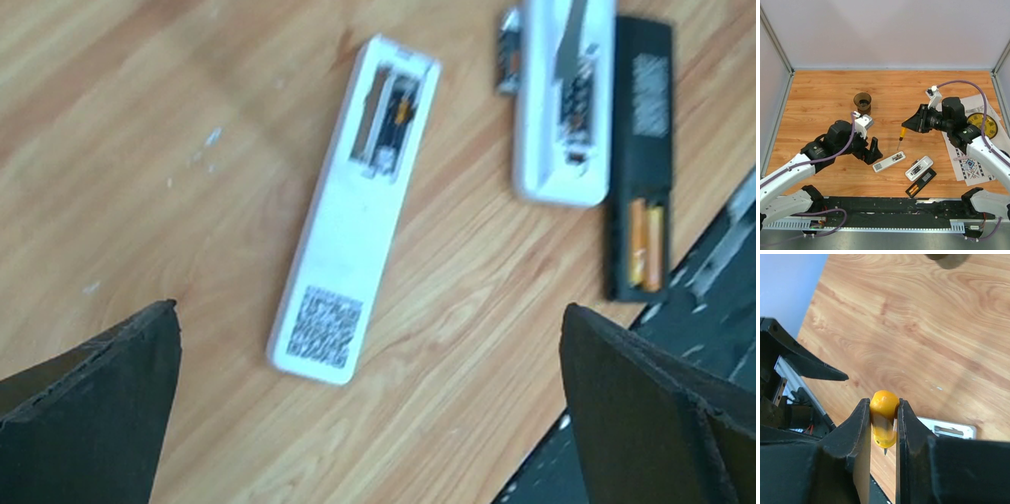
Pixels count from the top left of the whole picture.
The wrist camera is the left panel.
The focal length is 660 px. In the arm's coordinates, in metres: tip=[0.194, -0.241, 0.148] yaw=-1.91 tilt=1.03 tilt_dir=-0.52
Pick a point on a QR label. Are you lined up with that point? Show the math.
QR label: at (324, 328)
Spot straight below the gripper: (282, 312)
Offset right in the image ≈ 0.017 m
Offset up in the image ≈ -0.007 m
Image right, in the arm's axes = (cos(yaw), sin(yaw)) = (cos(-1.91), sin(-1.91)) = (-0.333, -0.943)
Image up, in the arm's axes = (-sin(yaw), cos(yaw)) = (0.943, -0.333)
Move = offset right · image right + offset up · image up = 0.017 · (-0.333, -0.943) + (-0.007) · (0.943, -0.333) = (-0.012, -0.014) m
New position = tip + move = (0.194, -0.241) + (-0.012, -0.014) = (0.182, -0.255) m
Distance to move = √((-0.012)² + (-0.014)²) = 0.018 m
Lined up (within 0.02 m)? 0.018 < 0.02, so yes
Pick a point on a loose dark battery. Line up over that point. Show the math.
Loose dark battery: at (509, 49)
Spot straight below the gripper: (282, 312)
Offset right in the image ≈ 0.110 m
Offset up in the image ≈ 0.130 m
Image right, in the arm's axes = (cos(yaw), sin(yaw)) = (cos(-1.91), sin(-1.91)) = (-0.333, -0.943)
Image up, in the arm's axes = (-sin(yaw), cos(yaw)) = (0.943, -0.333)
Move = offset right · image right + offset up · image up = 0.110 · (-0.333, -0.943) + 0.130 · (0.943, -0.333) = (0.086, -0.147) m
New position = tip + move = (0.194, -0.241) + (0.086, -0.147) = (0.280, -0.388) m
Distance to move = √(0.086² + (-0.147)²) = 0.170 m
Lined up to begin with (within 0.02 m)? 0.170 ≥ 0.02, so no
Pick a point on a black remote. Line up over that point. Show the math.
Black remote: at (644, 126)
Spot straight below the gripper: (282, 312)
Offset right in the image ≈ 0.184 m
Offset up in the image ≈ 0.097 m
Image right, in the arm's axes = (cos(yaw), sin(yaw)) = (cos(-1.91), sin(-1.91)) = (-0.333, -0.943)
Image up, in the arm's axes = (-sin(yaw), cos(yaw)) = (0.943, -0.333)
Move = offset right · image right + offset up · image up = 0.184 · (-0.333, -0.943) + 0.097 · (0.943, -0.333) = (0.030, -0.206) m
New position = tip + move = (0.194, -0.241) + (0.030, -0.206) = (0.224, -0.447) m
Distance to move = √(0.030² + (-0.206)²) = 0.208 m
Lined up to begin with (within 0.02 m)? 0.208 ≥ 0.02, so no
